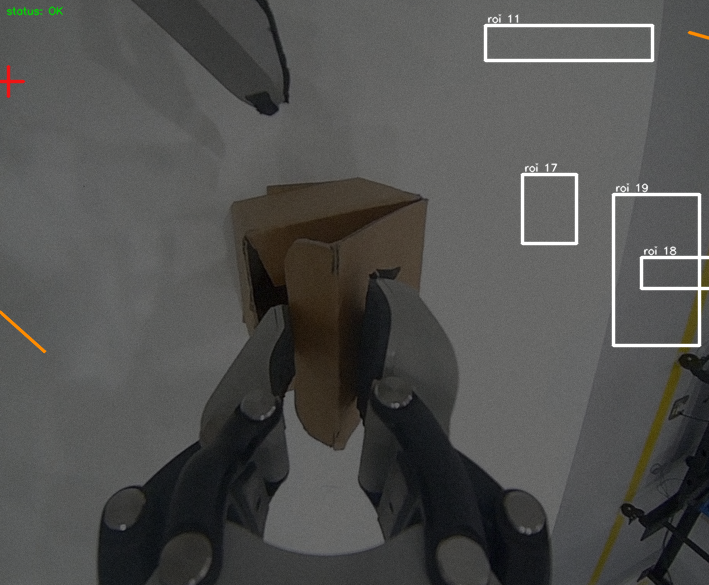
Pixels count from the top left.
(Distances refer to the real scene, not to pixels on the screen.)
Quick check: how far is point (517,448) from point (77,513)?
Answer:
0.409 m
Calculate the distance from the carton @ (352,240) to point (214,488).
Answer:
0.074 m
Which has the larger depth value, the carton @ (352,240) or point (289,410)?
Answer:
Point (289,410)
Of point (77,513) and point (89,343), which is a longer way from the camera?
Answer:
Point (77,513)
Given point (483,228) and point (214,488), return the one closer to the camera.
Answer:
Point (214,488)
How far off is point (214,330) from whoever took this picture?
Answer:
0.239 m
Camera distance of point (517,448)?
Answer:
0.394 m
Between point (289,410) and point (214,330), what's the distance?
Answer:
0.088 m
